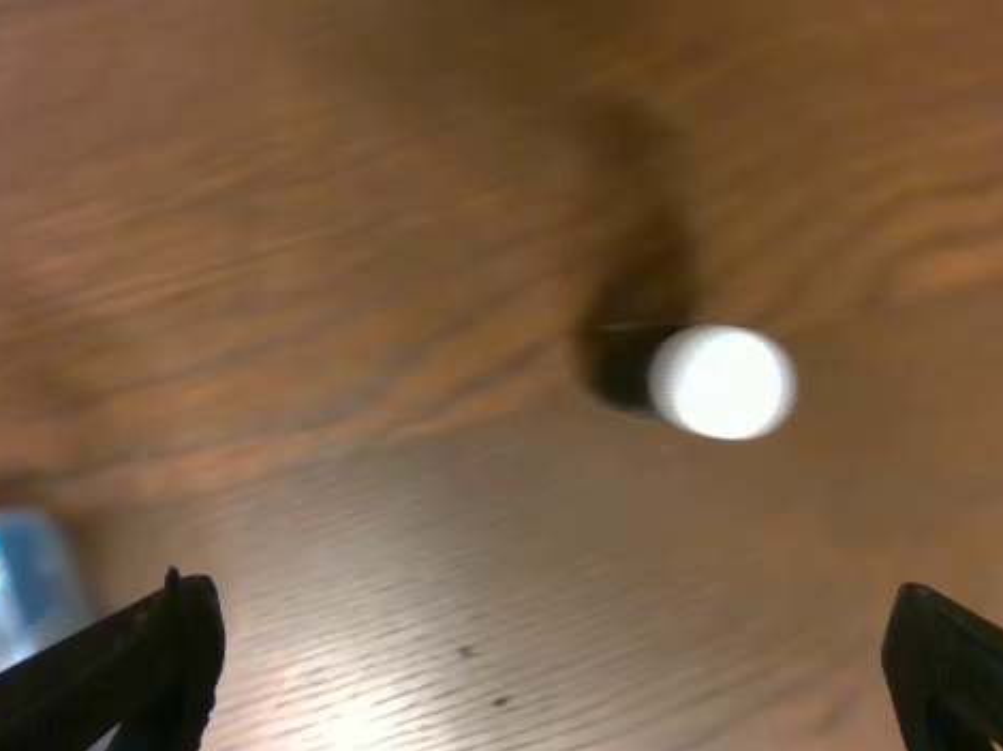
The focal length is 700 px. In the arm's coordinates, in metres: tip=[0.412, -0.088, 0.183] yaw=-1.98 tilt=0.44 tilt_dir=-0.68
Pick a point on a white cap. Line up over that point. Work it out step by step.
White cap: at (721, 375)
Going straight down, the gripper lands at: (495, 466)
Offset right in the image ≈ 0.054 m
Offset up in the image ≈ 0.036 m
Image right, in the arm's axes = (cos(yaw), sin(yaw)) = (cos(-1.98), sin(-1.98)) = (-0.398, -0.917)
Image up, in the arm's axes = (-sin(yaw), cos(yaw)) = (0.917, -0.398)
Move = offset right × image right + offset up × image up = 0.054 × (-0.398, -0.917) + 0.036 × (0.917, -0.398) = (0.012, -0.064) m
Goal = tip + move = (0.412, -0.088) + (0.012, -0.064) = (0.424, -0.152) m
Distance to move = √(0.012² + (-0.064)²) = 0.065 m
Lined up before the move (within 0.02 m)? 0.065 ≥ 0.02, so no
